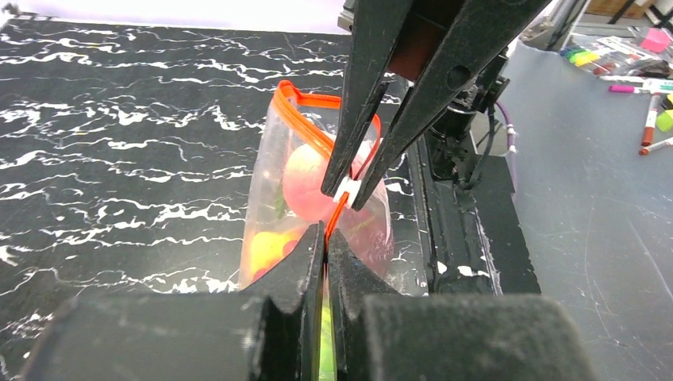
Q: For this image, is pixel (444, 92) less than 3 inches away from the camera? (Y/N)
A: N
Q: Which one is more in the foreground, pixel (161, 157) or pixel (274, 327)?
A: pixel (274, 327)
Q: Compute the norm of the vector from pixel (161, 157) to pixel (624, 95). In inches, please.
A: 30.5
